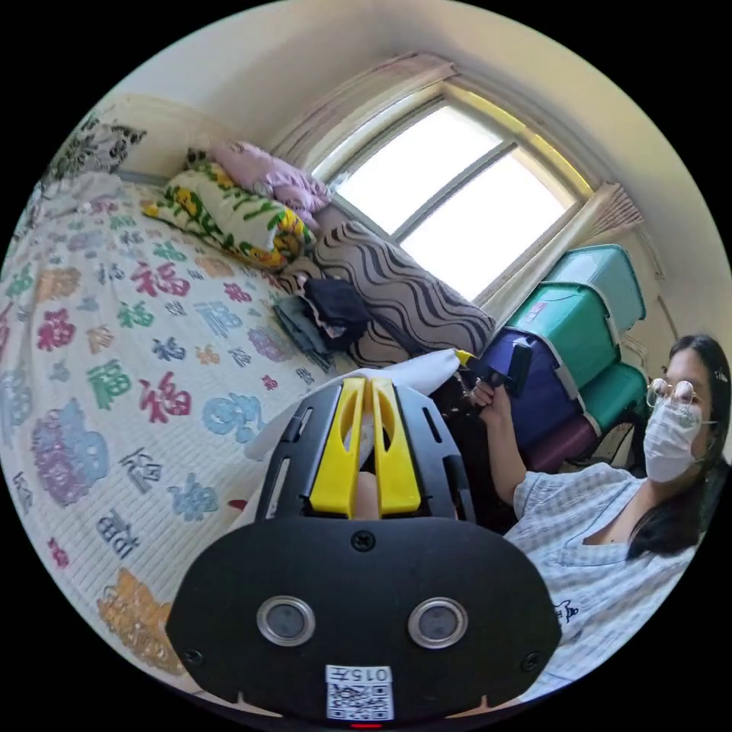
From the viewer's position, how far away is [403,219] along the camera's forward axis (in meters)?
1.35

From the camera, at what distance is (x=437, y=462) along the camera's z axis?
2.83 inches

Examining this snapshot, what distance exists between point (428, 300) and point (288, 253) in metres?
0.88

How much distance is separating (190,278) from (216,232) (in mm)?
467

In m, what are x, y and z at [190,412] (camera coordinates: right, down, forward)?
(-0.385, 0.087, 0.362)

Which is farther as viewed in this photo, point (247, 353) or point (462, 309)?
point (462, 309)

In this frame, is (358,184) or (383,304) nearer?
(383,304)

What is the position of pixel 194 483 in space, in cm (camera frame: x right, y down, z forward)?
(-32.3, 20.6, 28.5)

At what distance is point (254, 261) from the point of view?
968mm

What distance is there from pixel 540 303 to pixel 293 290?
1.28 m

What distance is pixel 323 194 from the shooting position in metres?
1.09

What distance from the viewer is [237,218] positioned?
758 mm

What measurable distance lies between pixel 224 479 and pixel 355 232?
1.26m

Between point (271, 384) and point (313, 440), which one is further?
point (271, 384)

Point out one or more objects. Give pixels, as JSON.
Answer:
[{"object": "white shirt", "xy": [411, 374]}, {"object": "bed", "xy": [113, 366]}]

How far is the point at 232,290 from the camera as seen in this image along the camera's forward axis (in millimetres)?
742

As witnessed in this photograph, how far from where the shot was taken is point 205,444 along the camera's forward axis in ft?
1.15

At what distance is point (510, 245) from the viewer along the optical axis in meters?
1.20
